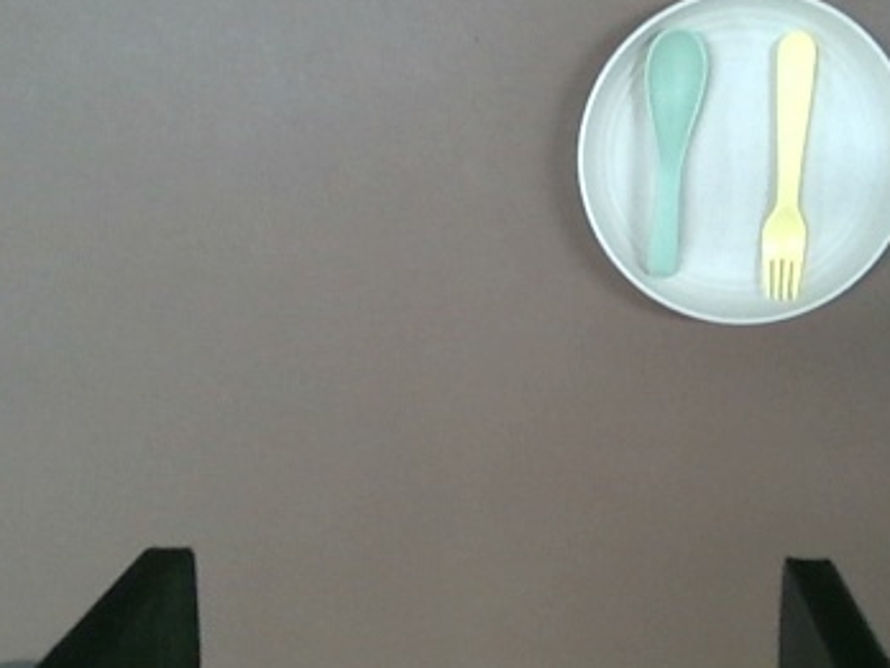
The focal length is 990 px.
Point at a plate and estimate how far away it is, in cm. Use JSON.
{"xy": [727, 162], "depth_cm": 60.9}
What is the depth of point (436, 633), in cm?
65.9
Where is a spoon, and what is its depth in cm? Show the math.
Position in the image: (673, 147)
Edge pixels: (676, 29), (676, 264)
Apparent size = 264 − 29 = 235 px
Real size ≈ 14.2 cm
Depth = focal length × real size ÷ apparent size = 990 × 14.2 ÷ 235 = 59.8 cm
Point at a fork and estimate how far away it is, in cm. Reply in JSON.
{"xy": [788, 167], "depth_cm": 60.4}
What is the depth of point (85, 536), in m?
0.656
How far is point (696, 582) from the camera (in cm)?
64.9
